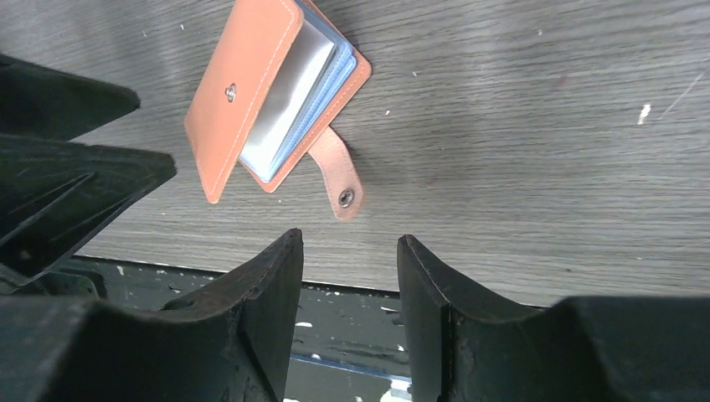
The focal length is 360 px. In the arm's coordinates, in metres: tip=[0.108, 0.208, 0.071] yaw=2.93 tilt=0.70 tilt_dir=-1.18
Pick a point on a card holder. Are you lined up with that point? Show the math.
Card holder: pixel (267, 126)
Going straight down, the gripper lands at: (399, 200)
Offset right in the picture ≈ -0.067 m
Offset up in the picture ≈ 0.040 m
Picture right, in the arm's axes = (cos(yaw), sin(yaw)) = (cos(2.93), sin(2.93)) = (-0.978, 0.210)
Picture up, in the arm's axes = (-sin(yaw), cos(yaw)) = (-0.210, -0.978)
Move = offset right · picture right + offset up · picture up = -0.067 · (-0.978, 0.210) + 0.040 · (-0.210, -0.978) = (0.057, -0.053) m
Goal = tip + move = (0.108, 0.208) + (0.057, -0.053) = (0.165, 0.155) m
Length of the move = √(0.057² + (-0.053)²) = 0.078 m
Lined up (within 0.02 m)? 0.078 ≥ 0.02, so no
